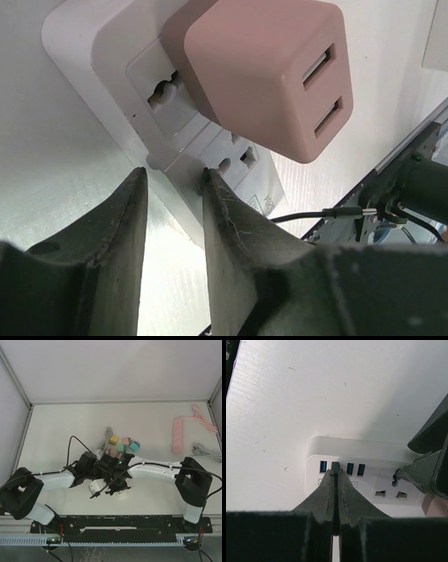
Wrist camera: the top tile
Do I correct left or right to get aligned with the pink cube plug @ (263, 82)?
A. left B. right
B
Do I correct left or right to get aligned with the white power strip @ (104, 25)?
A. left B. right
A
